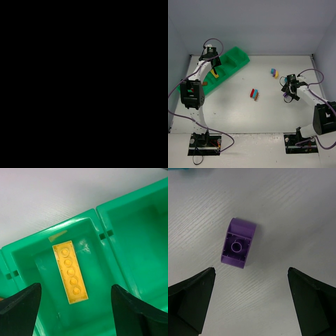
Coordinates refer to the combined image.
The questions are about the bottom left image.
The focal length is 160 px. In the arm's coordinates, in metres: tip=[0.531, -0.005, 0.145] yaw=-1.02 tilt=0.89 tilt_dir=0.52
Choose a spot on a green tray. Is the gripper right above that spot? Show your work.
Green tray: pixel (102, 217)
Where the gripper would land: (74, 279)
Error right in the picture ≈ 0.031 m
Error up in the picture ≈ 0.076 m
Picture right, in the arm's axes = (cos(yaw), sin(yaw)) = (cos(-1.02), sin(-1.02)) = (0.523, -0.852)
Picture up, in the arm's axes = (-sin(yaw), cos(yaw)) = (0.852, 0.523)
Move = error right × picture right + error up × picture up = 0.031 × (0.523, -0.852) + 0.076 × (0.852, 0.523) = (0.081, 0.013) m
Goal = tip + move = (0.531, -0.005) + (0.081, 0.013) = (0.612, 0.008) m
Distance to move = √(0.081² + 0.013²) = 0.082 m
Lined up (within 0.02 m)? 0.082 ≥ 0.02, so no
